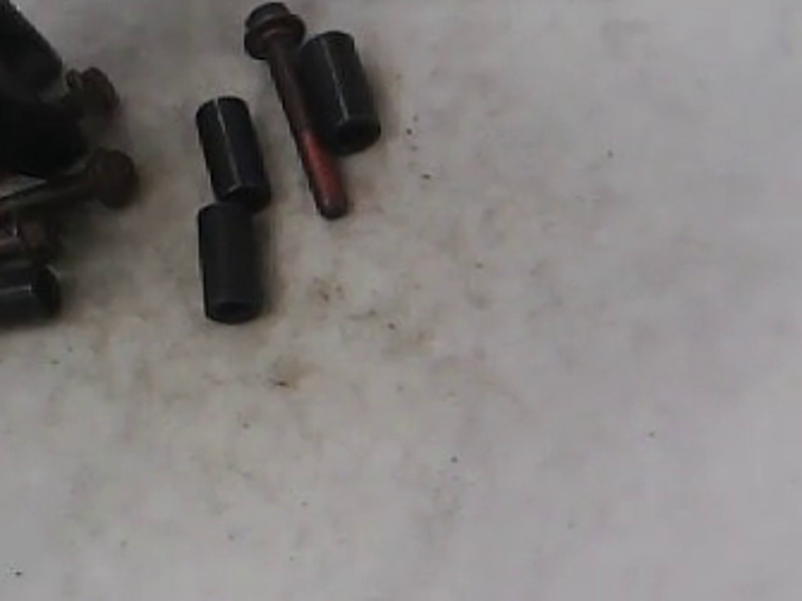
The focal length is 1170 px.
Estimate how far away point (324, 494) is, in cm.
34.0
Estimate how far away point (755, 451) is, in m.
0.300
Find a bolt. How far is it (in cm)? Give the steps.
Pixel: (274, 32)
Edge pixels: (266, 3), (319, 212)
Apparent span = √((319 - 266)² + (212 - 3)²) = 216 px
Actual span ≈ 7.2 cm
Distance = focal length × actual span / apparent span = 1170 × 7.2 / 216 = 39.0 cm
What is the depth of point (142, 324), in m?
0.379
